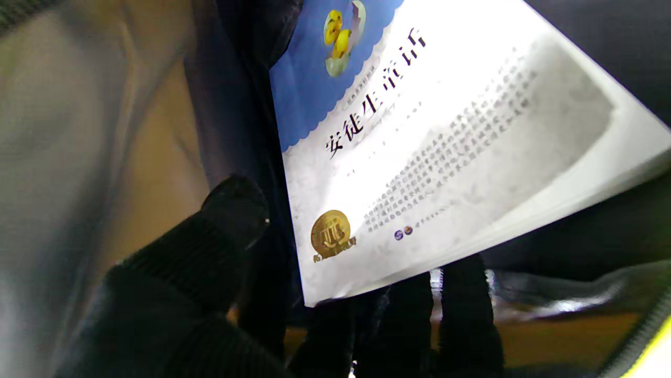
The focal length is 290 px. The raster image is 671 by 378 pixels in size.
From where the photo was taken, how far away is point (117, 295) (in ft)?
0.176

